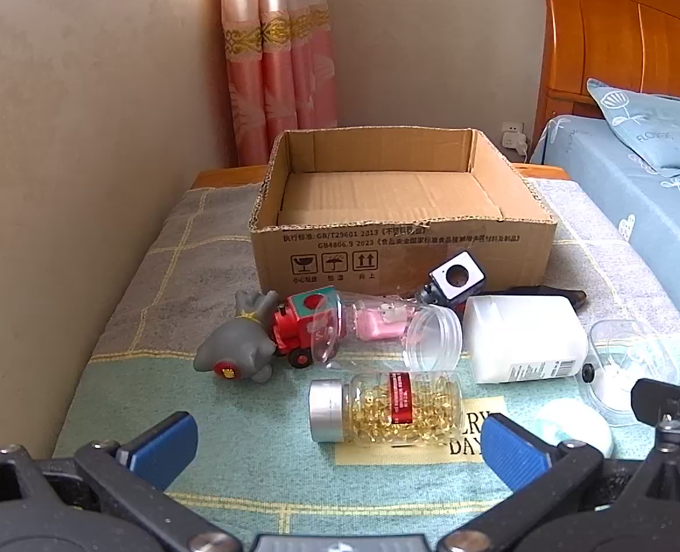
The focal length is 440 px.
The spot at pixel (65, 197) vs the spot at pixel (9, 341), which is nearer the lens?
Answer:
the spot at pixel (9, 341)
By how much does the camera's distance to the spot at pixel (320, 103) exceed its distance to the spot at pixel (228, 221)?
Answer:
about 60.3 centimetres
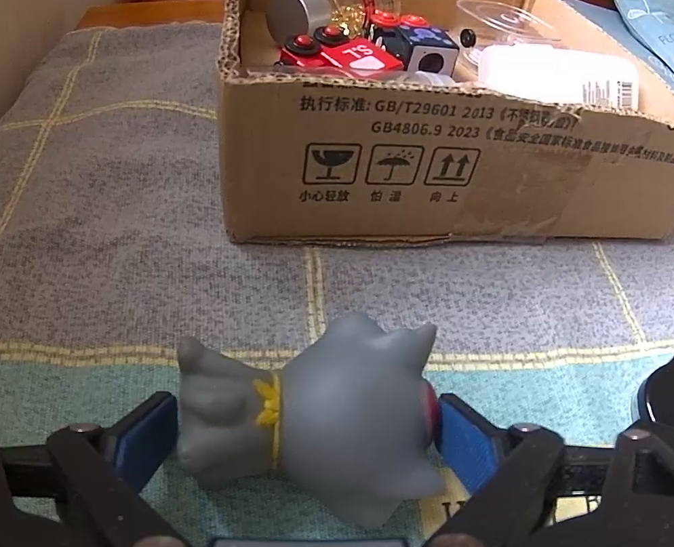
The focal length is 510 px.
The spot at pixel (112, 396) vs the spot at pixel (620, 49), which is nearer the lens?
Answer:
the spot at pixel (112, 396)
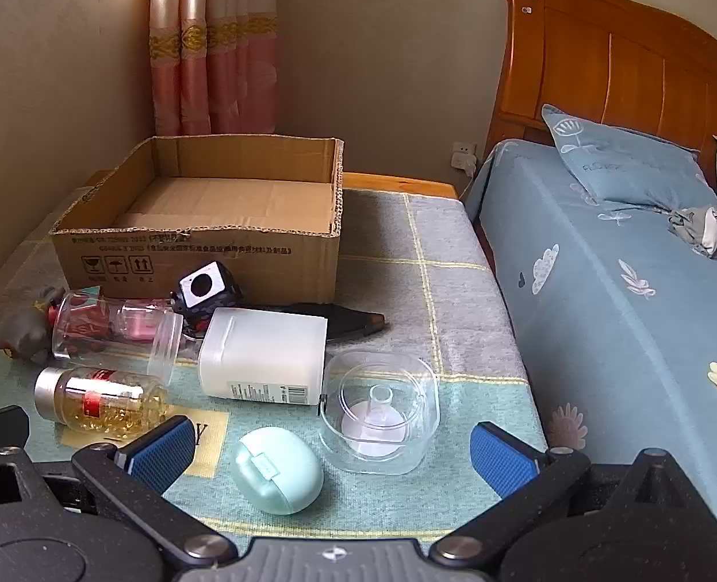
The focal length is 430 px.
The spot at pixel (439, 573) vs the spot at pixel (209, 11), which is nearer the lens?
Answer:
the spot at pixel (439, 573)
